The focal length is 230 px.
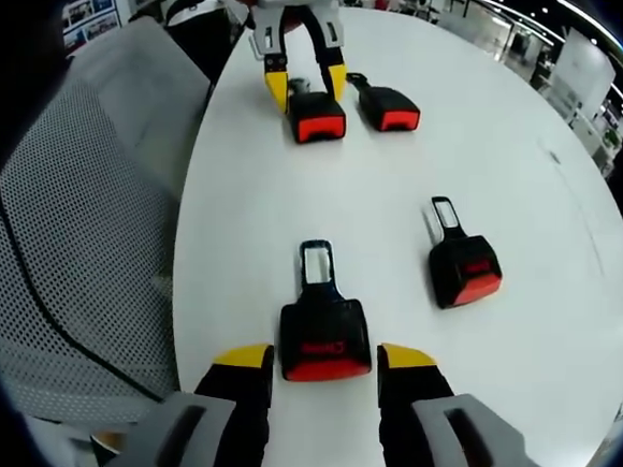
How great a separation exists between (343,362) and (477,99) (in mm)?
490

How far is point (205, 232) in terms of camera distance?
17.7cm

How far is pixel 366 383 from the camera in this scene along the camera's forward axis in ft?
0.406

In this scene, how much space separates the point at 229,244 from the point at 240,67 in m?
0.377

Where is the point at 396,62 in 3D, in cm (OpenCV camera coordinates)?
(17.2, -34.9, 34.5)

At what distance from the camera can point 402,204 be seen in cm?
18.4

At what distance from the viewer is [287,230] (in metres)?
0.176

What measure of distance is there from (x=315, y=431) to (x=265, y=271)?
0.397 ft

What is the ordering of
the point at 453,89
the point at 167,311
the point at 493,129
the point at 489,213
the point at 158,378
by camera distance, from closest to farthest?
1. the point at 158,378
2. the point at 167,311
3. the point at 489,213
4. the point at 493,129
5. the point at 453,89

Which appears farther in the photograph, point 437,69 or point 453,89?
point 437,69

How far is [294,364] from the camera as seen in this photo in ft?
0.360

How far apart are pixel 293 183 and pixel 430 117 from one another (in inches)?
8.41

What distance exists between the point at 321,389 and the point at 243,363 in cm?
7.2

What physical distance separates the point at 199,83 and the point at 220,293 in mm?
342

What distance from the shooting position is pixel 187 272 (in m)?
0.161

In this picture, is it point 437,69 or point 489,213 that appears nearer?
point 489,213

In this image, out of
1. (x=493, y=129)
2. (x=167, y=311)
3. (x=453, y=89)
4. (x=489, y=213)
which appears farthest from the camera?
(x=453, y=89)

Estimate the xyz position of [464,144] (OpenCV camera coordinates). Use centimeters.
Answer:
(19.3, -11.4, 22.6)

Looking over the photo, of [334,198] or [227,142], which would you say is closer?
[334,198]

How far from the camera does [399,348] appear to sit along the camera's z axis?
0.304 feet

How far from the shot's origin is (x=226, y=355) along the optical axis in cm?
8.5

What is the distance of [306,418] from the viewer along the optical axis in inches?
4.47

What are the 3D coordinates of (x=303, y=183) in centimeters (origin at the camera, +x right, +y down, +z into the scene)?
(-0.7, -4.4, 19.6)
